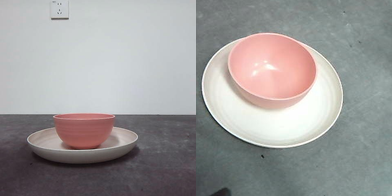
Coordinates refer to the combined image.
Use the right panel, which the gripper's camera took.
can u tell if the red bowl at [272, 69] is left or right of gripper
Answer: left
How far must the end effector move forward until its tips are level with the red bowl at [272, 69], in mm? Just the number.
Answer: 330
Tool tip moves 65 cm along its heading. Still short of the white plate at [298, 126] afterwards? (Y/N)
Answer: N.
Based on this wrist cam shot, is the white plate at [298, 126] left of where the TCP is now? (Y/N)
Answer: Y.
